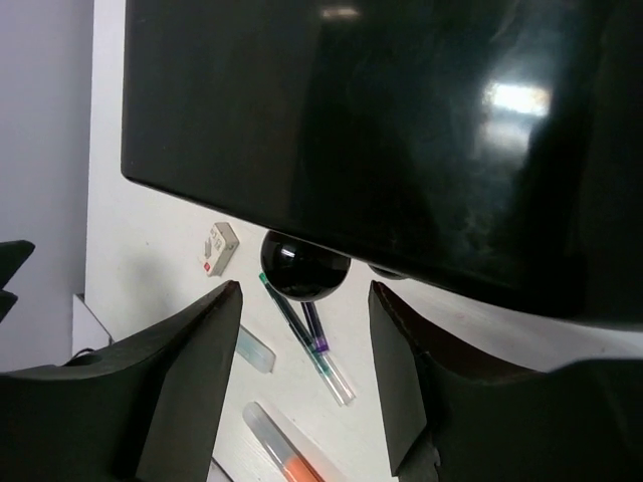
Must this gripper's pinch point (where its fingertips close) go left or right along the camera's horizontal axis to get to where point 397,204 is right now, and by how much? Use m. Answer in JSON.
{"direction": "right", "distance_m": 0.020}

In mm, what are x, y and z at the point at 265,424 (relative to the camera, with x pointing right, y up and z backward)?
(-56, -178, -392)

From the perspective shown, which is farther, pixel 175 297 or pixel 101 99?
pixel 101 99

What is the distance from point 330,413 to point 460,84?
12.85 inches

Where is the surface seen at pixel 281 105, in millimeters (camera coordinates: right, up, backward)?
(-9, 33, -92)

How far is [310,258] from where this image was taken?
4.95 inches

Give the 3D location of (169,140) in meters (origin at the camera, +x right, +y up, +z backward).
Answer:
(-0.050, 0.035, -0.128)

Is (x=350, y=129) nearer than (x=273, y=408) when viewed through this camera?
Yes

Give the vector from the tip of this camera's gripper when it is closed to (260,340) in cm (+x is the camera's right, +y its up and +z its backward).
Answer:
(-5.6, -7.9, -25.1)

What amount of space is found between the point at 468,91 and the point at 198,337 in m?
0.08

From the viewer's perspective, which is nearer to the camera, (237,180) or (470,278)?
(470,278)

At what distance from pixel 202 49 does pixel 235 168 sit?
0.04 meters

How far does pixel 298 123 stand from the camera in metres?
0.09

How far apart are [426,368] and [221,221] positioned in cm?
38.4

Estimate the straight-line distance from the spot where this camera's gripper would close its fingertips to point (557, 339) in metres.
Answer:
0.16

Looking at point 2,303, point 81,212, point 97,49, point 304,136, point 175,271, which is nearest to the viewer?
point 304,136

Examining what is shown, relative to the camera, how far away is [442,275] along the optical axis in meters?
0.07

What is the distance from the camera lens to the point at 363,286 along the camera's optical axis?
308 mm

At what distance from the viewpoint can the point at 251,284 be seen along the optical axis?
0.40m

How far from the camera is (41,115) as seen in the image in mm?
671

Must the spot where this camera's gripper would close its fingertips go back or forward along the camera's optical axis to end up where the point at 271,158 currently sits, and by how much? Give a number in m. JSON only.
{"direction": "back", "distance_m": 0.054}

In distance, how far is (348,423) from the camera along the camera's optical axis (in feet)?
1.08

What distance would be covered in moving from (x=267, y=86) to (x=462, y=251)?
2.38 inches

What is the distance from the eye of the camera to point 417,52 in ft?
0.23

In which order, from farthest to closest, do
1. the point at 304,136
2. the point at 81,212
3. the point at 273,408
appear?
the point at 81,212
the point at 273,408
the point at 304,136

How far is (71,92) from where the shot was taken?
69.1 centimetres
